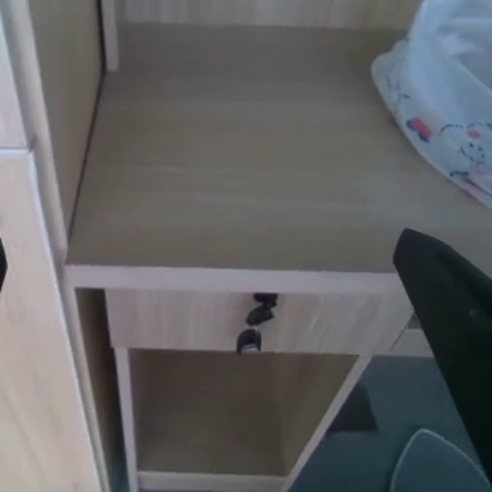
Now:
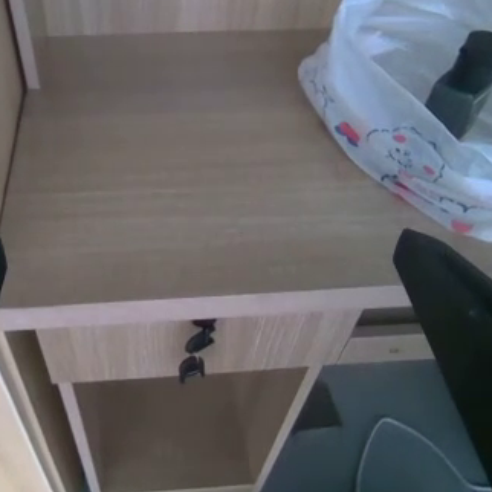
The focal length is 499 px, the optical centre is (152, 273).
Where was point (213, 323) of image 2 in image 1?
[274, 297]
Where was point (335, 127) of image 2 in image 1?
[406, 122]
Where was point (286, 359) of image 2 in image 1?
[339, 344]
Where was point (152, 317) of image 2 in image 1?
[217, 285]
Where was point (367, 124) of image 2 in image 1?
[441, 119]
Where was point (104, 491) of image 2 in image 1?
[140, 466]
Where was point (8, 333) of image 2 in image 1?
[78, 290]
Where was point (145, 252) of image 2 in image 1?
[215, 225]
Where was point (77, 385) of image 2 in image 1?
[132, 352]
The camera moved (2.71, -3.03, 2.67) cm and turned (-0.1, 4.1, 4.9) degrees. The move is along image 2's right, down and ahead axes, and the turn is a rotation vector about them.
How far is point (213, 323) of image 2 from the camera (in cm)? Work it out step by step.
Match in image 1: (274, 297)
Lens distortion: small
Without the rotation = (274, 297) rotated by (0.1, -4.1, -4.9) degrees = (238, 287)
Disparity in y = 287 - 323 = -36 px
Pixels from centre = 287 - 273 = 14 px
Depth = (focal length · move down - pixels from centre · move ahead) / disparity = (499 · (-3.03) - 14 · 2.67) / (-36) = (-1511.97 - 37.38) / (-36) = -1549.35 / (-36) = 43.0 cm
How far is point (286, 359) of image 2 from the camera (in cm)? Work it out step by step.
Match in image 1: (339, 344)
Lens distortion: small
Without the rotation = (339, 344) rotated by (0.1, -4.1, -4.9) degrees = (304, 327)
Disparity in y = 327 - 359 = -32 px
Pixels from centre = 327 - 273 = 54 px
Depth = (focal length · move down - pixels from centre · move ahead) / disparity = (499 · (-3.03) - 54 · 2.67) / (-32) = (-1511.97 - 144.18) / (-32) = -1656.15 / (-32) = 51.8 cm
